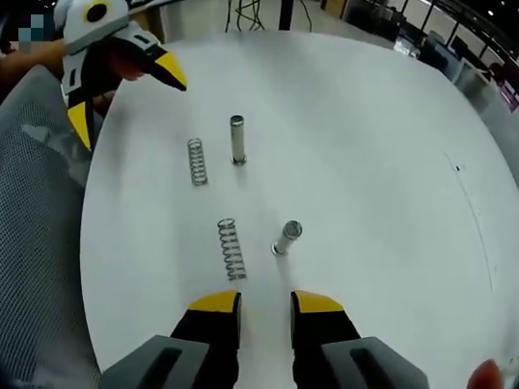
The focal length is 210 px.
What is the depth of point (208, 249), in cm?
17.0
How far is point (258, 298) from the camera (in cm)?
15.5
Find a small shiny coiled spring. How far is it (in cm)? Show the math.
Location: (230, 246)
Opposite edges: (224, 218), (237, 279)
Apparent span = √((237 − 224)² + (279 − 218)²) = 62 px
Actual span ≈ 5.4 cm
Depth = focal length × actual span / apparent span = 210 × 5.4 / 62 = 18.3 cm
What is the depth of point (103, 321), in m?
0.132
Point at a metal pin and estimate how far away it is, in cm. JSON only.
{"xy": [236, 121], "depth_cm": 15.7}
